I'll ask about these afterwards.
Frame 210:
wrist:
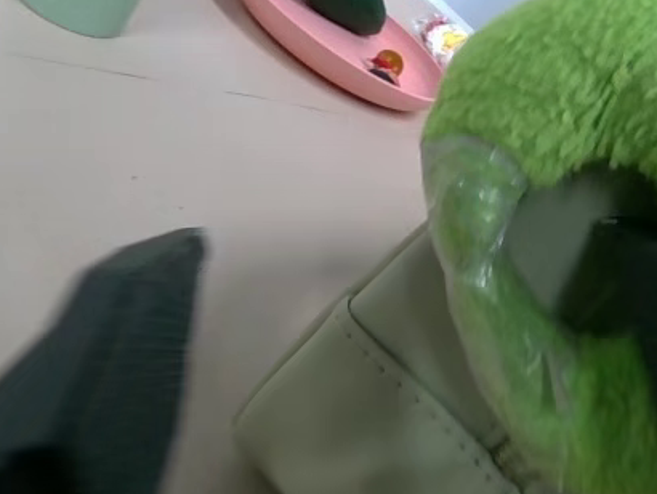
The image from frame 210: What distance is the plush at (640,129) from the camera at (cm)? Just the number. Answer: 9.3
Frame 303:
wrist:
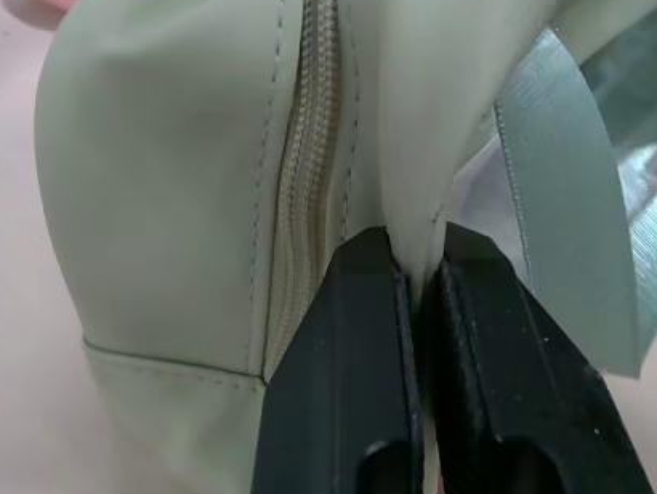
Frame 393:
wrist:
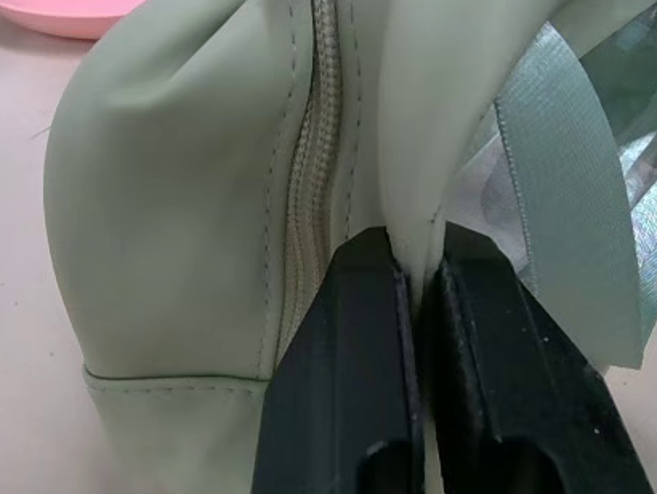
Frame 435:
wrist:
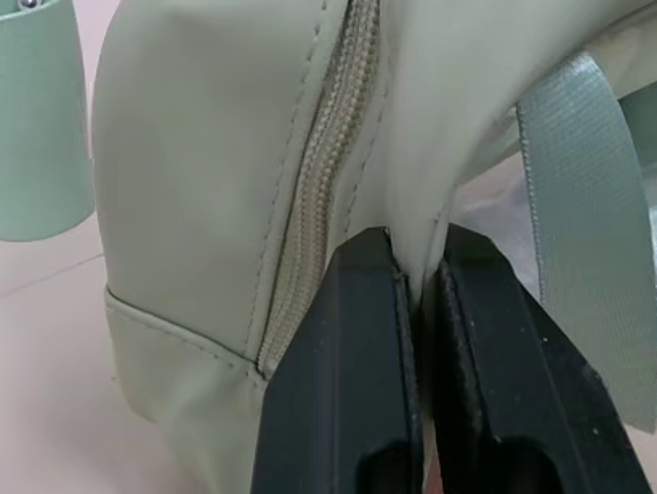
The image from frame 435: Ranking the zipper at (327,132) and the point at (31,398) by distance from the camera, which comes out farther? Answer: point at (31,398)
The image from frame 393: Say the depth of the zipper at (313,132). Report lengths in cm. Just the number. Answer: 10.4
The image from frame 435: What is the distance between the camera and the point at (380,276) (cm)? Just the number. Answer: 7.7
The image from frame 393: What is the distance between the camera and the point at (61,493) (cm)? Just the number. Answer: 18.8
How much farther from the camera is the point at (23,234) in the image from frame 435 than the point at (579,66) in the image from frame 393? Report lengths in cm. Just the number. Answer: 19.4
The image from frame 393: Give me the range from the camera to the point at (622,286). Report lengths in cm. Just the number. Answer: 11.9
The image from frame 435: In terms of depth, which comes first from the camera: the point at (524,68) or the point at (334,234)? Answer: point at (524,68)
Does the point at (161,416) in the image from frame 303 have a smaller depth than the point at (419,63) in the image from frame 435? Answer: No.
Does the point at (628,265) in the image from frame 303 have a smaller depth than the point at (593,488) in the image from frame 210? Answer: No.
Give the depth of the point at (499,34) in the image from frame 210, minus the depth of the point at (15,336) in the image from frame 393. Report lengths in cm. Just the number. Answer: -13.2
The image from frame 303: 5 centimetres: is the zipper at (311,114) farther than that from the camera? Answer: Yes.
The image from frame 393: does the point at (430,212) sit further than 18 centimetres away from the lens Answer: No.
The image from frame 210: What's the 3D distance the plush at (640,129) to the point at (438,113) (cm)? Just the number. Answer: 3.1
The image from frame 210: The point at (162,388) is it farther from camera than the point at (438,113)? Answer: No.
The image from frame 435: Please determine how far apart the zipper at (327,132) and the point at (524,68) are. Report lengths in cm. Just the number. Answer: 3.3
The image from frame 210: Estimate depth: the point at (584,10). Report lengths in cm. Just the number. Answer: 9.4
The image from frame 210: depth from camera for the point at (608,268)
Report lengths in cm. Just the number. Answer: 10.2
